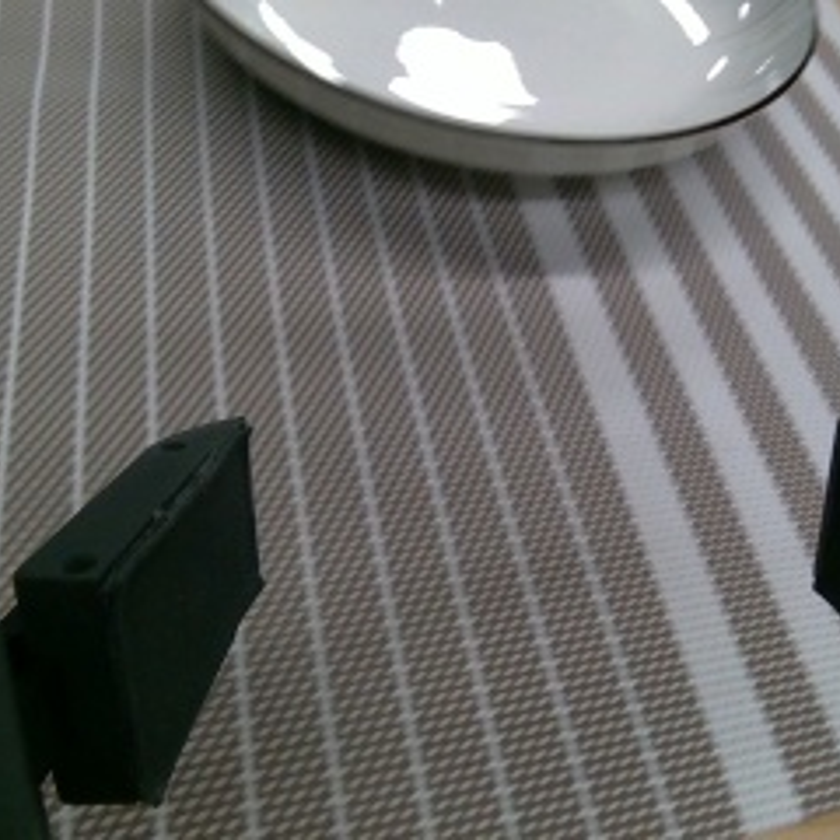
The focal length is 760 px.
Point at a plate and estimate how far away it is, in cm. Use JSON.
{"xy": [512, 85], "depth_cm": 21.8}
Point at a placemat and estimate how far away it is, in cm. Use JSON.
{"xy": [540, 369], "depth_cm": 16.6}
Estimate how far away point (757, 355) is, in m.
0.18
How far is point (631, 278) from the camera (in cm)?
18.6
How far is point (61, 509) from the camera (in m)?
0.13
